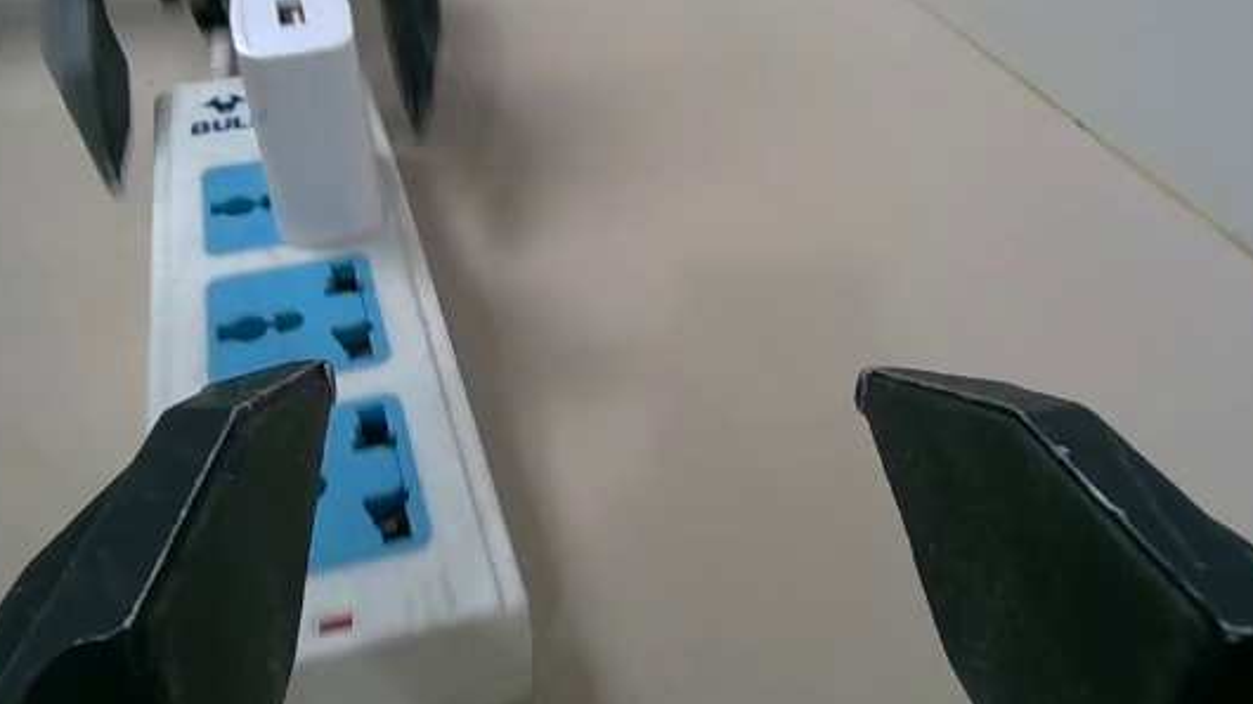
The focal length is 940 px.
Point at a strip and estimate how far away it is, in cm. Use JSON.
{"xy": [346, 466], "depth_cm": 15.7}
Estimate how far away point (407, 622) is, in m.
0.135
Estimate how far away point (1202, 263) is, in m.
0.242
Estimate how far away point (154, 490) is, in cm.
6.8
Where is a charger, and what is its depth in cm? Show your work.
Pixel: (310, 109)
Edges: (250, 119), (370, 92)
Apparent span = √((370 - 250)² + (119 - 92)²) = 123 px
Actual span ≈ 2.4 cm
Distance from the camera = focal length × actual span / apparent span = 940 × 2.4 / 123 = 18.3 cm
